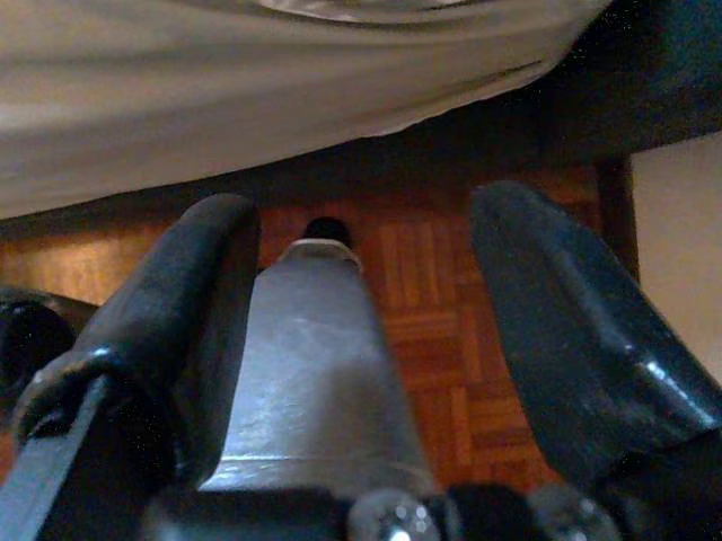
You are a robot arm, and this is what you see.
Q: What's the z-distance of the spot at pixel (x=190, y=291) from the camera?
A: Around 2.4 inches.
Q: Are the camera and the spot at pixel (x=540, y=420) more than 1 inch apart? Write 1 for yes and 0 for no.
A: 1
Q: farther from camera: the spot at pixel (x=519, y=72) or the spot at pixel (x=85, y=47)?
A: The spot at pixel (x=519, y=72).
